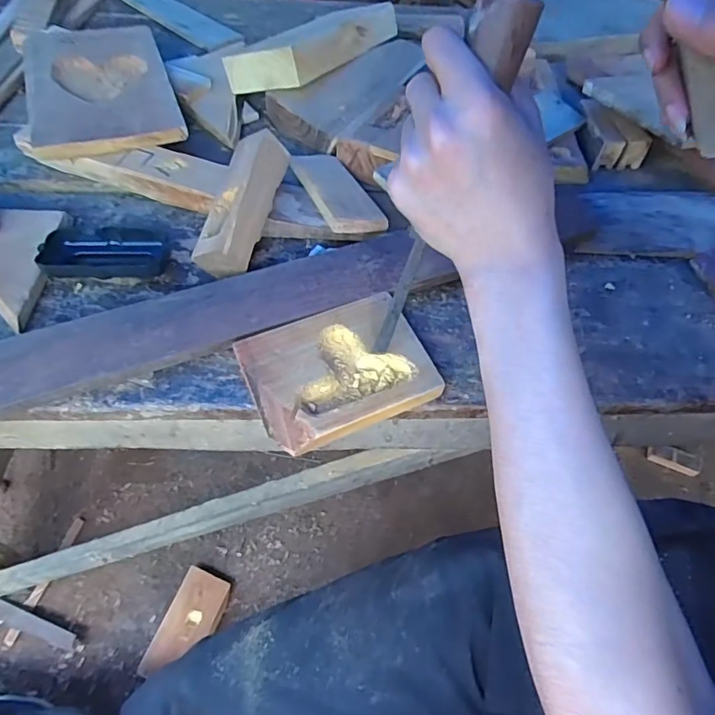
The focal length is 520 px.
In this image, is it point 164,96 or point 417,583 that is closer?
point 417,583

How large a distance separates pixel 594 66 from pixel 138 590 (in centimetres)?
117.3

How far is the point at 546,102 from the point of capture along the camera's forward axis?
0.64 m

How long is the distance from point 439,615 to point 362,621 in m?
0.07

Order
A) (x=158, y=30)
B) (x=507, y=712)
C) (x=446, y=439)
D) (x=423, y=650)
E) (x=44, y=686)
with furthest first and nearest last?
(x=44, y=686), (x=158, y=30), (x=446, y=439), (x=423, y=650), (x=507, y=712)

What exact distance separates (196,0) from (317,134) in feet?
1.64

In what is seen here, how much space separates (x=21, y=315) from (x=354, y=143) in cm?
36.2

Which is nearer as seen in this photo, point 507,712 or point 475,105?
point 475,105

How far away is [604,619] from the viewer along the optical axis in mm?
223

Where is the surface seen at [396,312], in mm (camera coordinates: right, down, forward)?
(29, -33, 390)

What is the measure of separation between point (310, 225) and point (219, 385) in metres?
0.19

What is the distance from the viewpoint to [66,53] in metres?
0.63

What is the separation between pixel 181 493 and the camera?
3.544ft

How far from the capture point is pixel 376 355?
1.419 ft

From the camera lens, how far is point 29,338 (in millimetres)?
426

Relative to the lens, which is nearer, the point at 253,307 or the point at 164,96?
the point at 253,307

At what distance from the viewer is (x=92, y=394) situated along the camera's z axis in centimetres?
42.2

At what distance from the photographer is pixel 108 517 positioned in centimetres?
103.6

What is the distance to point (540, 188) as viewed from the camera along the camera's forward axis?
28.5 cm

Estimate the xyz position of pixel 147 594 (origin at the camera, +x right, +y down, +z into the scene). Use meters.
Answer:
(-0.392, 0.444, 0.971)

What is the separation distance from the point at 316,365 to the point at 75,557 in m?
0.60

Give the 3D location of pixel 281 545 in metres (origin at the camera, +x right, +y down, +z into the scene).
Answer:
(-0.149, 0.371, 1.024)

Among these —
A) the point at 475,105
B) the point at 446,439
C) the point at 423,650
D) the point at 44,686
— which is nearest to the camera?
the point at 475,105
